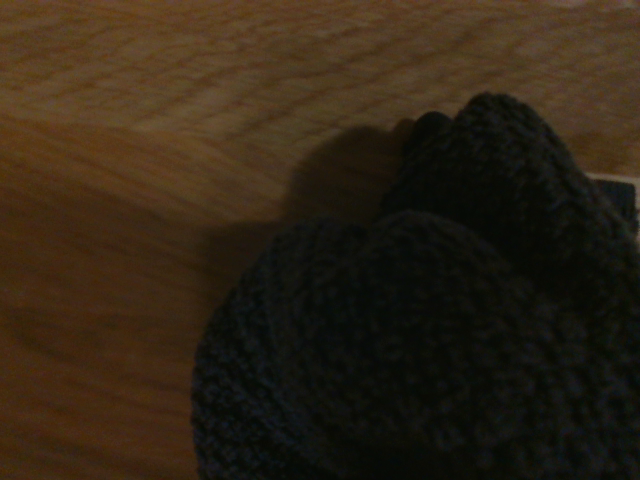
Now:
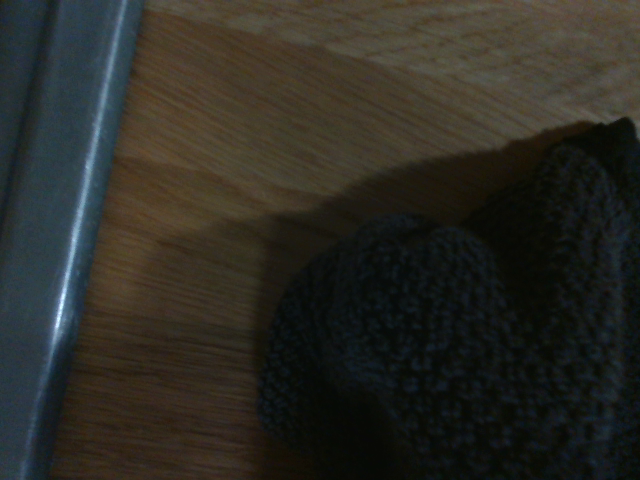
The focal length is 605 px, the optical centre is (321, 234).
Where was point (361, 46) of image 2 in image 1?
out of view
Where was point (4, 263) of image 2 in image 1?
out of view
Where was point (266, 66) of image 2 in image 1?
out of view
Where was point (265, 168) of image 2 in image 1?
out of view
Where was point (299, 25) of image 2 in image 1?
out of view
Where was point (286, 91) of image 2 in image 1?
out of view
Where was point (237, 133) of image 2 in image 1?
out of view
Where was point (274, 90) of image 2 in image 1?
out of view
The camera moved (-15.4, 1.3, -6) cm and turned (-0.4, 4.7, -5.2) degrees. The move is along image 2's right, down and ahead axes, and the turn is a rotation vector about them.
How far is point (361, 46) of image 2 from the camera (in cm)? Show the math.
Match in image 1: out of view, so can't triangulate
Depth by eye ≈ 21.7 cm
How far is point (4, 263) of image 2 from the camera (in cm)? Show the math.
Match in image 1: out of view, so can't triangulate
Depth by eye ≈ 17.8 cm
